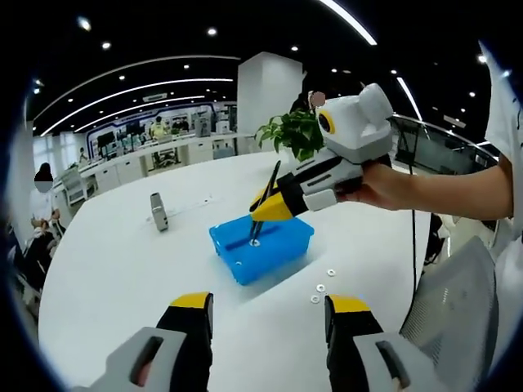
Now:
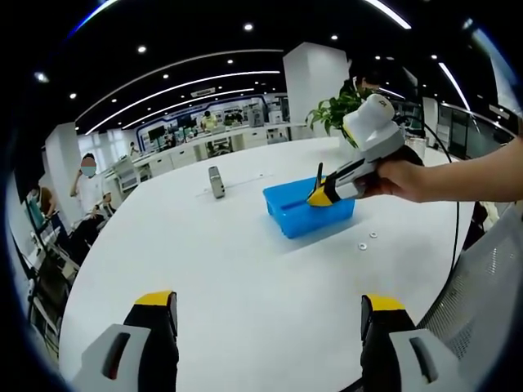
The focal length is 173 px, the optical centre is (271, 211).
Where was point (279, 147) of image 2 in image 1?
[226, 163]
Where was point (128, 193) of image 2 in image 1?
[75, 209]
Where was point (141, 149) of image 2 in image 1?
[90, 156]
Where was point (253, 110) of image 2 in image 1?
[201, 119]
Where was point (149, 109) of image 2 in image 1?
[101, 112]
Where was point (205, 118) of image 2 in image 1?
[155, 124]
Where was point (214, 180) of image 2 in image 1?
[156, 211]
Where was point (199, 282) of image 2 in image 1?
hidden
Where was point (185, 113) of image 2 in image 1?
[135, 119]
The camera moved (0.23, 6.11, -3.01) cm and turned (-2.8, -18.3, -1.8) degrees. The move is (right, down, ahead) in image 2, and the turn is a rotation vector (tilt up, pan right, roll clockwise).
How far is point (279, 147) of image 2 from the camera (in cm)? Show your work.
Match in image 1: (226, 163)
Lens distortion: small
With the camera's turn undone = (226, 163) rotated by (2.8, 18.3, 1.8) degrees = (284, 155)
Shift in y = 155 − 147 = 8 px, too small to triangulate
Estimated depth ≈ 100.1 cm
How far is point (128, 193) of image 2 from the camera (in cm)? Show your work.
Match in image 1: (75, 209)
Lens distortion: too large to triangulate
Estimated depth ≈ 196.7 cm
